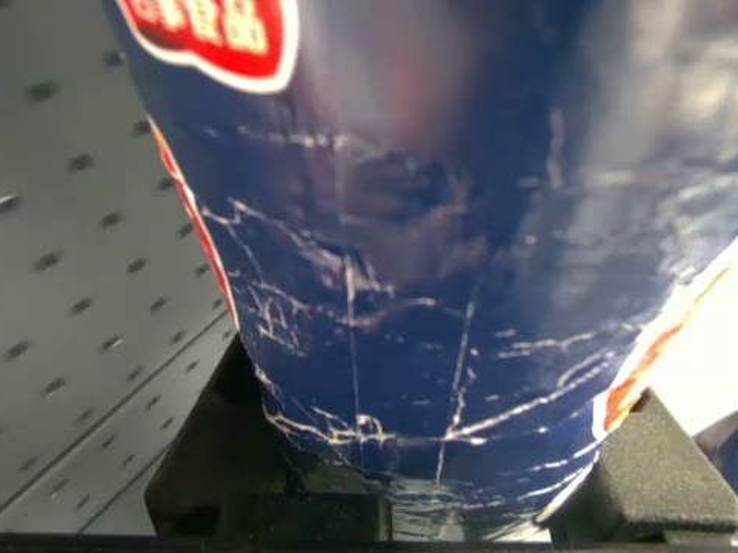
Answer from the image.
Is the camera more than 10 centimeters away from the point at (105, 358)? yes
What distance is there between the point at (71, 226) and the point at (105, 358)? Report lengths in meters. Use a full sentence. In the real scene, the point at (71, 226) and the point at (105, 358) are separated by 0.064 meters, point to point.
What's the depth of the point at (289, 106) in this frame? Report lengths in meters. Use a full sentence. The depth of the point at (289, 106) is 0.041 meters.
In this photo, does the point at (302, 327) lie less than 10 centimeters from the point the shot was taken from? yes
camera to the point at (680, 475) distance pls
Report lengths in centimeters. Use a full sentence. The distance from the camera to the point at (680, 475) is 7.6 centimeters.
